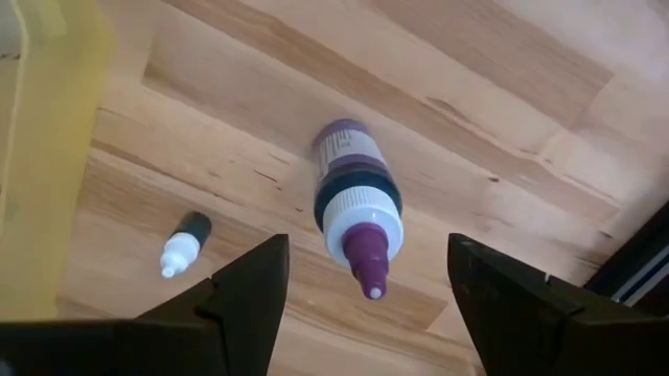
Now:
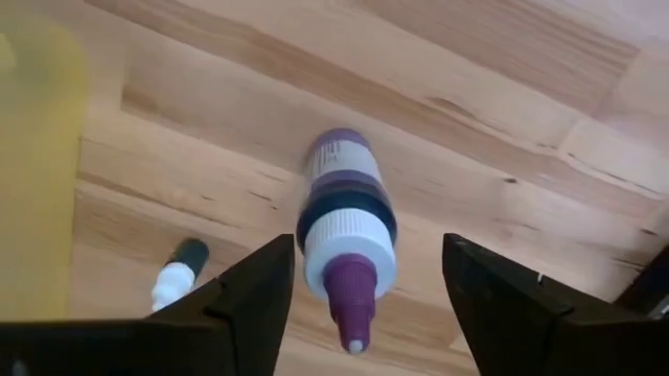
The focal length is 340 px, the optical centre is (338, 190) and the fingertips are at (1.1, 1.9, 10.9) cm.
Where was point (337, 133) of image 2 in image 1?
[345, 123]
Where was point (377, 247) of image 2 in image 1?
[389, 219]
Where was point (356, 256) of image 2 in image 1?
[373, 225]
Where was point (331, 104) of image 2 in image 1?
[342, 97]
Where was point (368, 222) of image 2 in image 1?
[382, 198]
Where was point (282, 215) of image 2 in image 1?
[286, 197]
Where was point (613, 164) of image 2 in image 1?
[583, 172]
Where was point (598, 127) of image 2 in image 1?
[574, 139]
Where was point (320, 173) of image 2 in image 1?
[335, 156]
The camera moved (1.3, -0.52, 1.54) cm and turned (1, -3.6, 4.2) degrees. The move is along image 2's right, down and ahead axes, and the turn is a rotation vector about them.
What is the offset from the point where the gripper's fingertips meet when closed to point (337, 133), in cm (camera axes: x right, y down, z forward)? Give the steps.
Same point in image 1: (345, 123)
Lens distortion: small
Without the rotation = (345, 123) rotated by (-1, 3.6, -4.2) degrees = (362, 128)
Parallax in x = 362 - 337 = 25 px
Pixels from centre = 362 - 338 = 24 px
Depth = (focal length * move right - pixels from centre * move ahead) / parallax = (340 * 1.3 - 24 * 1.54) / 25 = (442 - 36.96) / 25 = 405.04 / 25 = 16.2 cm
Right of the camera = (x - centre x) * depth / focal length = (337 - 338) * 16.2 / 340 = 0.0 cm
Down from the camera = (y - centre y) * depth / focal length = (133 - 190) * 16.2 / 340 = -2.7 cm
Offset = (right, down, depth) - fingertips = (0.0, -2.7, 16.2) - (1.1, 1.9, 10.9) = (-1.1, -4.6, 5.3) cm
If I closed now, would that point be between the fingertips? no
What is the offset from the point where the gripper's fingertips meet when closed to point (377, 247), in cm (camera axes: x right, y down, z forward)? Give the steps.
Same point in image 1: (389, 219)
Lens distortion: small
Without the rotation = (389, 219) rotated by (-1, 3.6, -4.2) degrees = (413, 221)
Parallax in x = 413 - 377 = 36 px
Pixels from centre = 413 - 338 = 75 px
Depth = (focal length * move right - pixels from centre * move ahead) / parallax = (340 * 1.3 - 75 * 1.54) / 36 = (442 - 115.5) / 36 = 326.5 / 36 = 9.1 cm
Right of the camera = (x - centre x) * depth / focal length = (377 - 338) * 9.1 / 340 = 1.0 cm
Down from the camera = (y - centre y) * depth / focal length = (247 - 190) * 9.1 / 340 = 1.5 cm
Offset = (right, down, depth) - fingertips = (1.0, 1.5, 9.1) - (1.1, 1.9, 10.9) = (-0.1, -0.4, -1.8) cm
If I closed now, would that point be between the fingertips? yes
